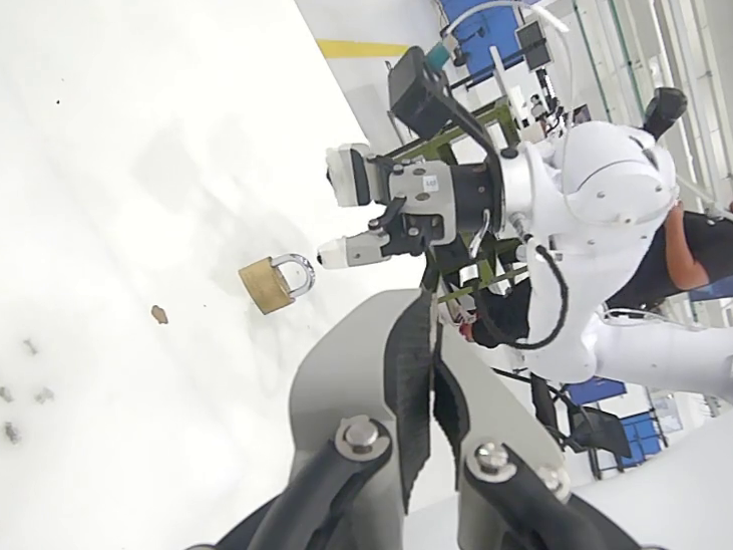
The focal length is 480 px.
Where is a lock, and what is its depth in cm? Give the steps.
Location: (274, 282)
Opposite edges: (269, 257), (292, 303)
Size in the image = sqrt((292 - 269)**2 + (303 - 257)**2) = 51 px
Physical size ~ 4.4 cm
Depth = focal length * physical size / size in the image = 480 * 4.4 / 51 = 41.4 cm
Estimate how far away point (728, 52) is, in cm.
474.8
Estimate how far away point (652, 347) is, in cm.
62.1
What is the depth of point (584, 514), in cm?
8.1
